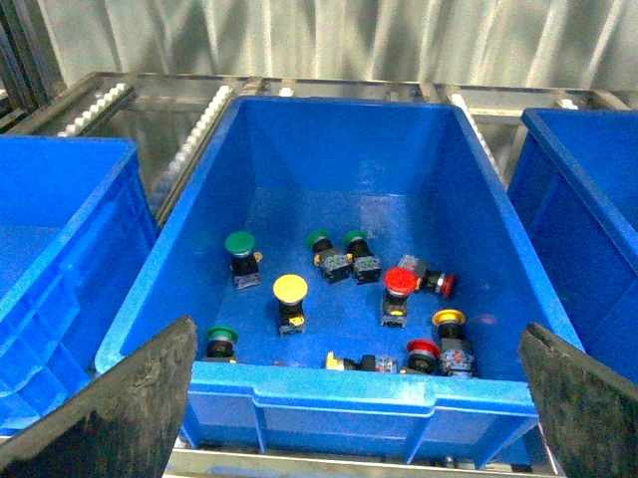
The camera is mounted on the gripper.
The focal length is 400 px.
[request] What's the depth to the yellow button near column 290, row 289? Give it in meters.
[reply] 0.469 meters
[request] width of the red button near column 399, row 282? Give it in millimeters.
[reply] 40 millimeters
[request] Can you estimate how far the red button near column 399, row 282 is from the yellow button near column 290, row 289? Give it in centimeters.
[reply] 12.9 centimeters
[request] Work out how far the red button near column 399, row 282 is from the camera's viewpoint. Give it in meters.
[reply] 0.475 meters
